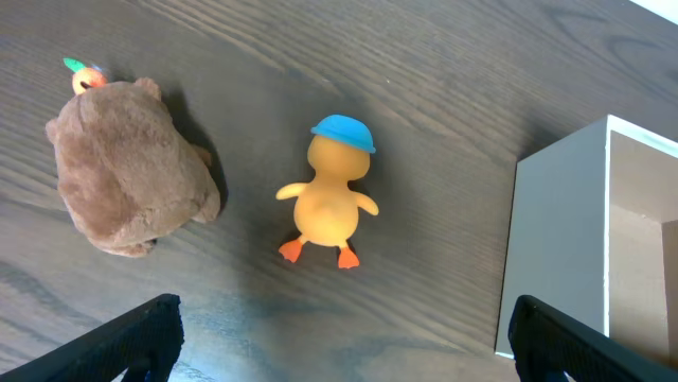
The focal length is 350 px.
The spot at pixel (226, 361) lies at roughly 243mm from the camera.
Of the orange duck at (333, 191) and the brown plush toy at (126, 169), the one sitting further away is the orange duck.
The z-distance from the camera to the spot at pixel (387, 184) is 313mm.
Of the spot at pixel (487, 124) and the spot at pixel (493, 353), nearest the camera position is the spot at pixel (493, 353).
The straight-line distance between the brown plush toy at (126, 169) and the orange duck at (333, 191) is 132mm.
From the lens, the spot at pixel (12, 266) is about 230mm away.
